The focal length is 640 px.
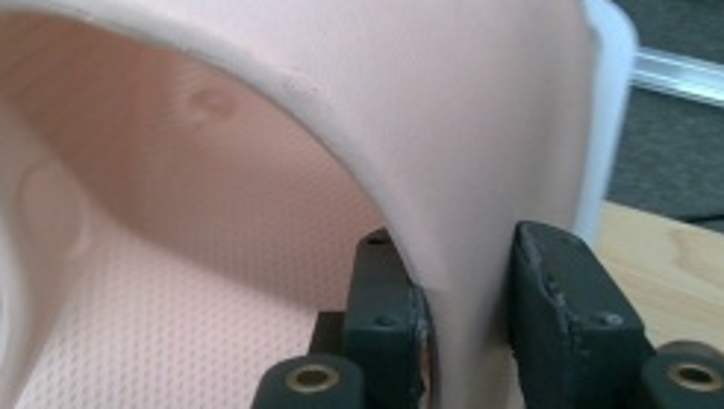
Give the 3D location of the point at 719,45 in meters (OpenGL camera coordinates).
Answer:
(0.669, 0.298, -1.161)

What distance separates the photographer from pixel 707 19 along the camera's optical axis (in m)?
1.195

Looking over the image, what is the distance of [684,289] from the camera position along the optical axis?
0.301 m

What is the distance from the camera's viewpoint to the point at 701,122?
3.570 ft

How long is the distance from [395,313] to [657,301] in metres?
0.264

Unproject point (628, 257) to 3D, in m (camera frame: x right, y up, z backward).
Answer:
(0.135, -0.027, -0.314)

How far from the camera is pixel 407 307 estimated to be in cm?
8.0

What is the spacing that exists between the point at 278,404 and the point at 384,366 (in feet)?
0.049

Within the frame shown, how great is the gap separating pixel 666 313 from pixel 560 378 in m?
0.256

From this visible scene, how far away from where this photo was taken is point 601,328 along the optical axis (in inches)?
2.80

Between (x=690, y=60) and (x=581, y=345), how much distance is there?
49.65 inches

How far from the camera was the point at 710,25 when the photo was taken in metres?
1.189

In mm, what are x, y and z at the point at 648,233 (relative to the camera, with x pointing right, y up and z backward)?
(148, -15, -319)

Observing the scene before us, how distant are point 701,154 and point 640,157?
0.104 m

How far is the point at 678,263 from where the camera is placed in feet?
1.011

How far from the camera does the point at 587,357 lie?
7.1 cm

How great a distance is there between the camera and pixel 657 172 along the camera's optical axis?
105.5 centimetres
